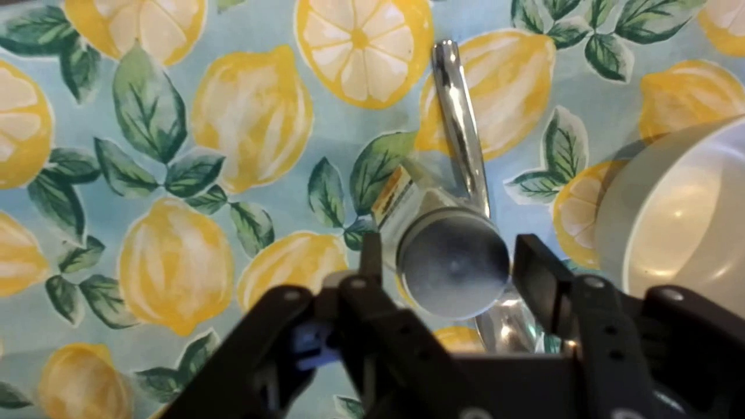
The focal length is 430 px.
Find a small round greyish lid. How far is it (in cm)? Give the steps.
Pixel: (454, 259)
Edges: (428, 213), (478, 314)
Apparent span = sqrt((478 - 428)^2 + (314 - 213)^2) = 113 px
Real span ≈ 4.5 cm
Depth = focal length * real span / apparent span = 430 * 4.5 / 113 = 17.1 cm
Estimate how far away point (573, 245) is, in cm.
27.9
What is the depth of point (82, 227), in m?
0.255
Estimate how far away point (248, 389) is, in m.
0.084
